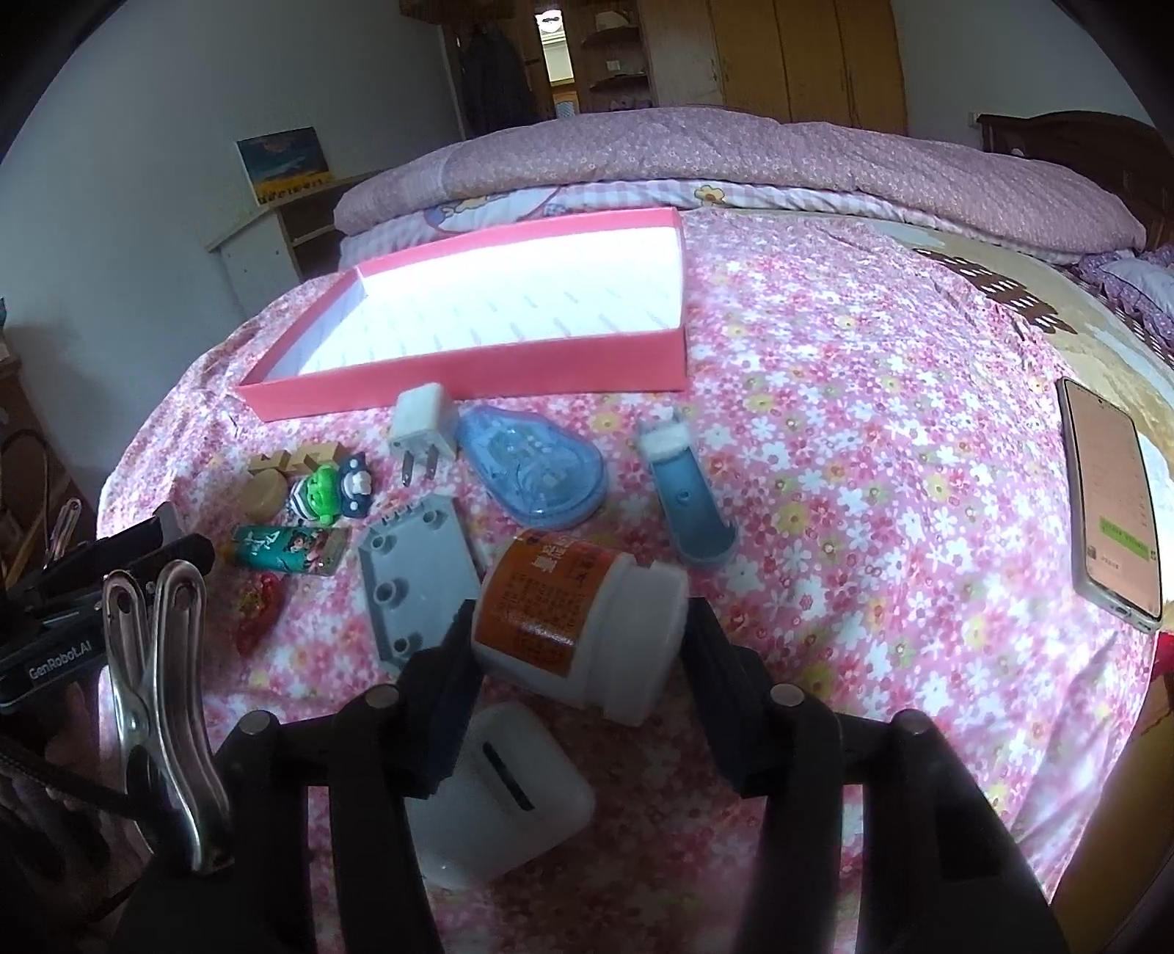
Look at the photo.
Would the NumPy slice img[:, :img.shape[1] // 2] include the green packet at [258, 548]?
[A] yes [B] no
[A] yes

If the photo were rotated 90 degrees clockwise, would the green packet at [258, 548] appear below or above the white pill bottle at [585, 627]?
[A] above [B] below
[A] above

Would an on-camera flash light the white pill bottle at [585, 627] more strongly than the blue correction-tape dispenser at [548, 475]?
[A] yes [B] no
[A] yes

